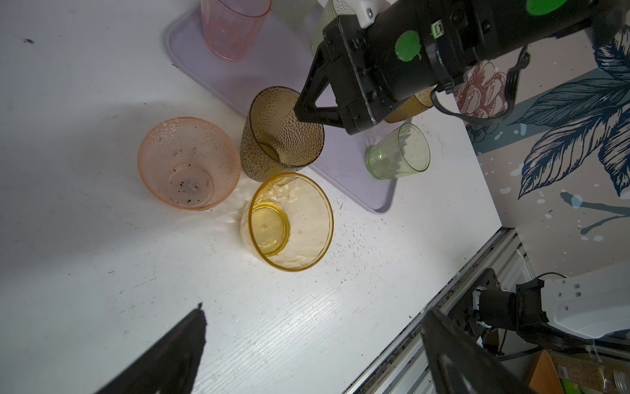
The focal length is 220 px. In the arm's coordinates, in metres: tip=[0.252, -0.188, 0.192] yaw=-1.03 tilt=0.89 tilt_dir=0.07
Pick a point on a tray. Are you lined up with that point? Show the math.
Tray: at (239, 84)
Going straight down, the gripper lands at: (230, 287)
Gap right in the image ~ -0.014 m, ignoring height (the point only appears right of the landing spot because of the viewpoint)
Gap up in the image ~ 0.238 m
Image right, in the arm's axes = (cos(yaw), sin(yaw)) = (cos(-1.03), sin(-1.03)) = (0.515, -0.857)
Image up, in the arm's axes = (-sin(yaw), cos(yaw)) = (0.857, 0.515)
Move = gap right * image right + gap up * image up = -0.014 * (0.515, -0.857) + 0.238 * (0.857, 0.515) = (0.197, 0.135) m
Goal = tip + move = (0.252, -0.188) + (0.197, 0.135) = (0.449, -0.053) m
Distance to move = sqrt(0.197**2 + 0.135**2) = 0.239 m
Lined up (within 0.02 m)? 0.239 >= 0.02, so no
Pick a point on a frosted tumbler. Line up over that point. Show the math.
Frosted tumbler: at (233, 19)
Going straight down, the gripper lands at: (230, 287)
Gap right in the image ~ -0.037 m
Gap up in the image ~ 0.252 m
Image right, in the arm's axes = (cos(yaw), sin(yaw)) = (cos(-1.03), sin(-1.03)) = (0.515, -0.857)
Image up, in the arm's axes = (-sin(yaw), cos(yaw)) = (0.857, 0.515)
Move = gap right * image right + gap up * image up = -0.037 * (0.515, -0.857) + 0.252 * (0.857, 0.515) = (0.197, 0.161) m
Goal = tip + move = (0.252, -0.188) + (0.197, 0.161) = (0.449, -0.027) m
Distance to move = sqrt(0.197**2 + 0.161**2) = 0.254 m
Already lined up (within 0.02 m)? 0.254 >= 0.02, so no
